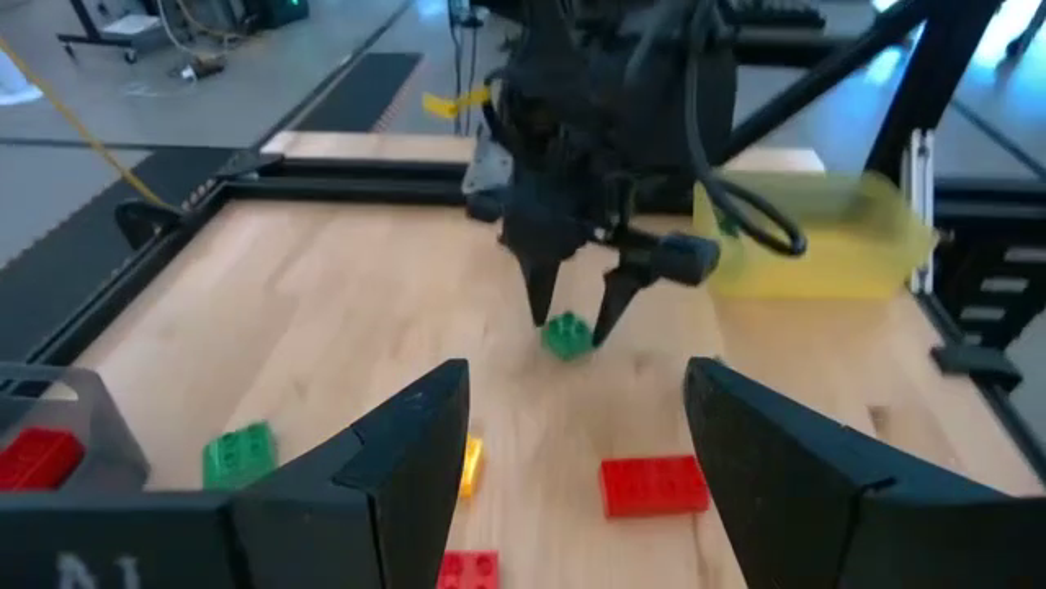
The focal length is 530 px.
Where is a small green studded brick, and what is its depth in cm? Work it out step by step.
Position in the image: (564, 334)
Endpoints: (558, 316), (575, 357)
Apparent size = sqrt((575 - 558)^2 + (357 - 316)^2) = 44 px
Real size: about 3.6 cm
Distance = focal length * real size / apparent size = 530 * 3.6 / 44 = 43.4 cm
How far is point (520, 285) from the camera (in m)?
0.499
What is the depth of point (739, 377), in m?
0.095
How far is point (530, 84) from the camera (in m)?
0.289
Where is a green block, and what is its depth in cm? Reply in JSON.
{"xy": [237, 452], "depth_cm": 34.6}
